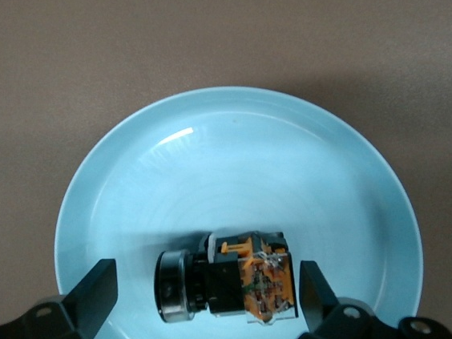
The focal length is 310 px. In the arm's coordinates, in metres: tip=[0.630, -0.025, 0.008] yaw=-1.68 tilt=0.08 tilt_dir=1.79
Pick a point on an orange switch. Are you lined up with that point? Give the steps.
Orange switch: at (227, 286)
Going straight down, the gripper lands at: (208, 277)
Error right in the picture: about 0.012 m
Error up in the picture: about 0.007 m (measured in the arm's xy plane; from this camera angle, the point appears below the landing spot)
Picture right, in the arm's axes = (cos(yaw), sin(yaw)) = (cos(-1.68), sin(-1.68)) = (-0.109, -0.994)
Picture up, in the arm's axes = (-sin(yaw), cos(yaw)) = (0.994, -0.109)
Move = error right * picture right + error up * picture up = 0.012 * (-0.109, -0.994) + 0.007 * (0.994, -0.109) = (0.006, -0.013) m
Goal = tip + move = (0.630, -0.025) + (0.006, -0.013) = (0.636, -0.038) m
Distance to move = sqrt(0.006^2 + (-0.013)^2) = 0.014 m
Lined up (within 0.02 m)? 0.014 < 0.02, so yes
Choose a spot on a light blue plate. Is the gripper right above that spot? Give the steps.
Light blue plate: at (242, 165)
Going straight down, the gripper lands at: (208, 277)
Error right in the picture: about 0.019 m
Error up in the picture: about 0.060 m
Picture right, in the arm's axes = (cos(yaw), sin(yaw)) = (cos(-1.68), sin(-1.68)) = (-0.109, -0.994)
Picture up, in the arm's axes = (-sin(yaw), cos(yaw)) = (0.994, -0.109)
Move = error right * picture right + error up * picture up = 0.019 * (-0.109, -0.994) + 0.060 * (0.994, -0.109) = (0.058, -0.025) m
Goal = tip + move = (0.630, -0.025) + (0.058, -0.025) = (0.688, -0.050) m
Distance to move = sqrt(0.058^2 + (-0.025)^2) = 0.063 m
Lined up (within 0.02 m)? 0.063 >= 0.02, so no
